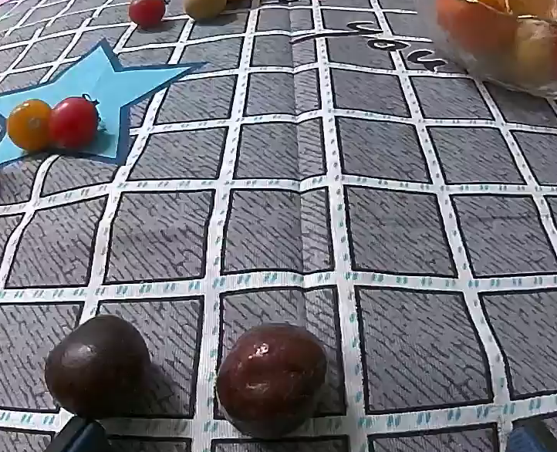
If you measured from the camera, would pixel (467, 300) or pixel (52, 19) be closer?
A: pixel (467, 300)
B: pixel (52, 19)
A
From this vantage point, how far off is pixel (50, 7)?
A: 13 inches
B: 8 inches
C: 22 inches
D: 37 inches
A
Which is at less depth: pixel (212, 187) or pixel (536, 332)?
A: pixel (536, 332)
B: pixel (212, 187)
A
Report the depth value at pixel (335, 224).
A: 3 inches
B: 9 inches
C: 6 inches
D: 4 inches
C
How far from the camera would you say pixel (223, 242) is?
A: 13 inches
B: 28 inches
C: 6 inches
C
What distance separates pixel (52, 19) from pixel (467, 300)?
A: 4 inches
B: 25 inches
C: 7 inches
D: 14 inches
D
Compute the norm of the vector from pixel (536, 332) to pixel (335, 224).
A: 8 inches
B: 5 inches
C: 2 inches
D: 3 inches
D
